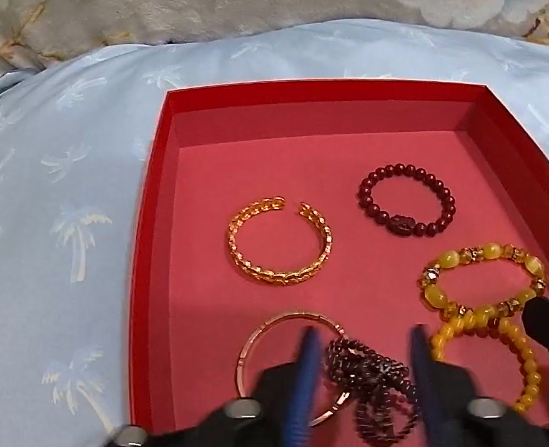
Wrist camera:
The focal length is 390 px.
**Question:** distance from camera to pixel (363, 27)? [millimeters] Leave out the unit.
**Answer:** 364

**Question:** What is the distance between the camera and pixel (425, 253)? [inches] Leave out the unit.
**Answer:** 8.4

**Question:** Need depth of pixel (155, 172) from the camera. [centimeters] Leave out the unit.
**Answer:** 20.5

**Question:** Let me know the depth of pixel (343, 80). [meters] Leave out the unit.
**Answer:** 0.248

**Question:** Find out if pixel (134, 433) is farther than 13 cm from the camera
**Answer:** no

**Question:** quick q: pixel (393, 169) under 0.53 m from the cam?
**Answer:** yes

